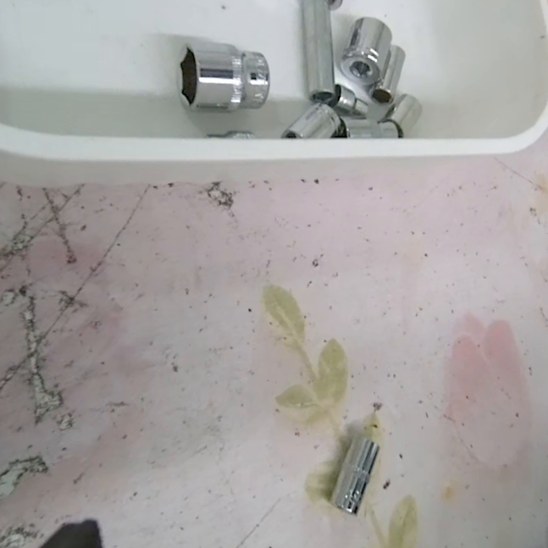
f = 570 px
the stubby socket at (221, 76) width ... 3 cm.
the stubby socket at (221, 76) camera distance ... 21 cm.
